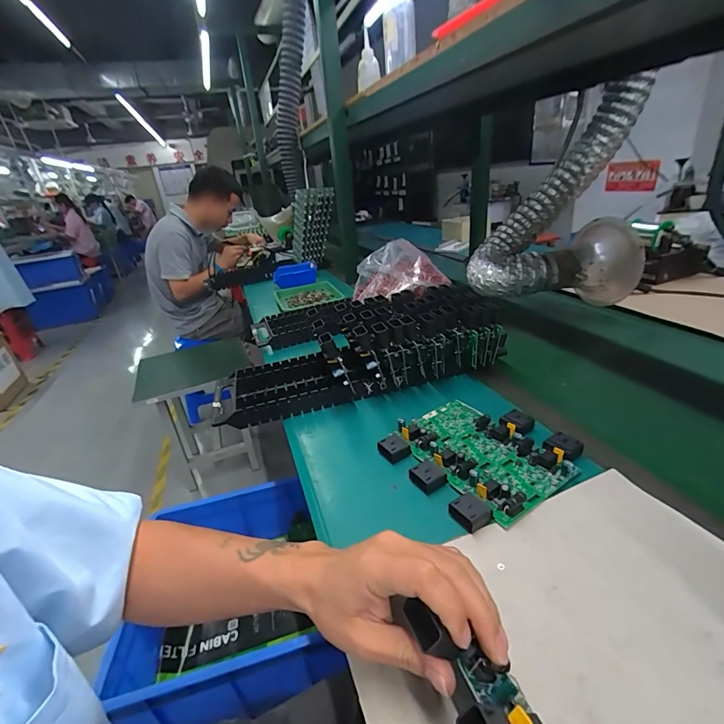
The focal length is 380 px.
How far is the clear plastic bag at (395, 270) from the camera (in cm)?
89.2
